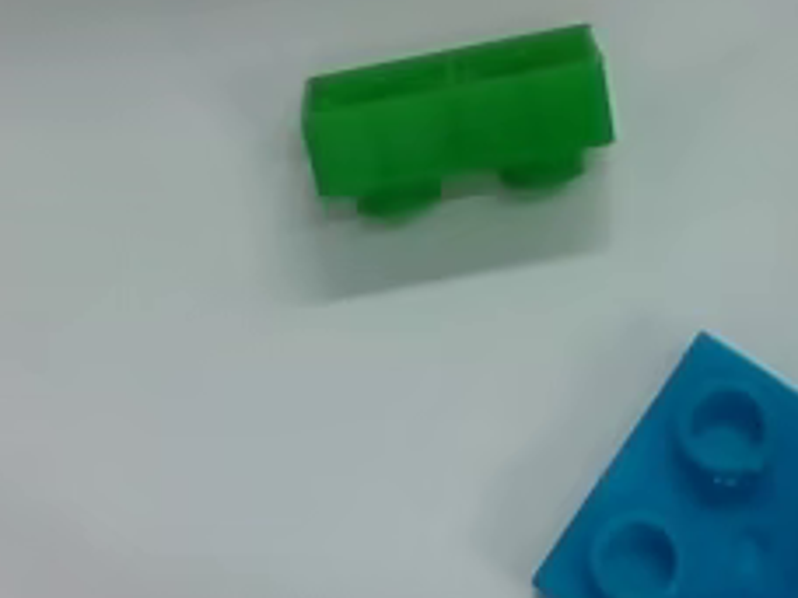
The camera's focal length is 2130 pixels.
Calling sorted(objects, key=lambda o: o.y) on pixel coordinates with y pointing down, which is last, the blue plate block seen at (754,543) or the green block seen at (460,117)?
The blue plate block
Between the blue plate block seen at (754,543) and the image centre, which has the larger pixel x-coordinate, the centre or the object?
The object
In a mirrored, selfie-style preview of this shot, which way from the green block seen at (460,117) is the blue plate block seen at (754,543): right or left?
Left
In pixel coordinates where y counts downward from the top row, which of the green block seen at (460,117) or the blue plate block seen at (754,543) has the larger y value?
The blue plate block
